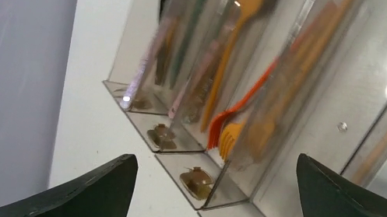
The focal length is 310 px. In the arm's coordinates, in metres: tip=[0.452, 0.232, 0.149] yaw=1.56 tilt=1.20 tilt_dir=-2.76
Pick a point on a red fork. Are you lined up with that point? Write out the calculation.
Red fork: at (240, 104)
Going straight down, the gripper lands at: (333, 168)
Offset right in the image ≈ -0.088 m
Offset up in the image ≈ 0.063 m
Image right, in the arm's axes = (cos(yaw), sin(yaw)) = (cos(1.56), sin(1.56)) = (0.011, 1.000)
Image up, in the arm's axes = (-sin(yaw), cos(yaw)) = (-1.000, 0.011)
Move = offset right * image right + offset up * image up = -0.088 * (0.011, 1.000) + 0.063 * (-1.000, 0.011) = (-0.064, -0.087) m
Target = tip + move = (0.452, 0.232) + (-0.064, -0.087) = (0.388, 0.145) m
Distance to move = sqrt((-0.064)^2 + (-0.087)^2) = 0.108 m
Lined up (within 0.02 m)? 0.108 >= 0.02, so no
